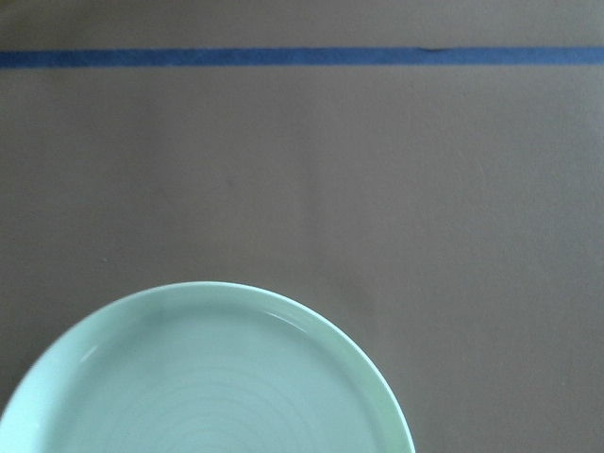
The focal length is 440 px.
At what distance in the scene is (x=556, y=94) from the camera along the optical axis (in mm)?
248

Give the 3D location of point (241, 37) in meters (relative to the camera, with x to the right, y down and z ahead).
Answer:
(-0.035, -0.110, 0.251)

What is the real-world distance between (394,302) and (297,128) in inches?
4.30

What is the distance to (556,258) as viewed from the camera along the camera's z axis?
0.766ft

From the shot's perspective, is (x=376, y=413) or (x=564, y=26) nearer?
(x=376, y=413)

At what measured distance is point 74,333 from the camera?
21.3 centimetres

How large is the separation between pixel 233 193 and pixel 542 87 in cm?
18.5

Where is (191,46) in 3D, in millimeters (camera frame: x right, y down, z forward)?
(-64, -104, 251)

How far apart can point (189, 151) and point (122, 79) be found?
0.056 m

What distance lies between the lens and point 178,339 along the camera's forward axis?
221mm

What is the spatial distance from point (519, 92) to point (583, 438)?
185 mm

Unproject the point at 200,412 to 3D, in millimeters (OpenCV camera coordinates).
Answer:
(-51, 92, 220)

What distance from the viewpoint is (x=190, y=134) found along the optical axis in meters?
0.247

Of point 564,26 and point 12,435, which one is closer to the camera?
point 12,435

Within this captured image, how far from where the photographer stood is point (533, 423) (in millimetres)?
220

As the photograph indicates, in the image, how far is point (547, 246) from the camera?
0.235 meters

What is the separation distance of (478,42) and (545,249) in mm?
123

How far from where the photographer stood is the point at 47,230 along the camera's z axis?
0.781ft

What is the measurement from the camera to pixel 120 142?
9.70 inches

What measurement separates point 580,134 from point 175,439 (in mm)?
272
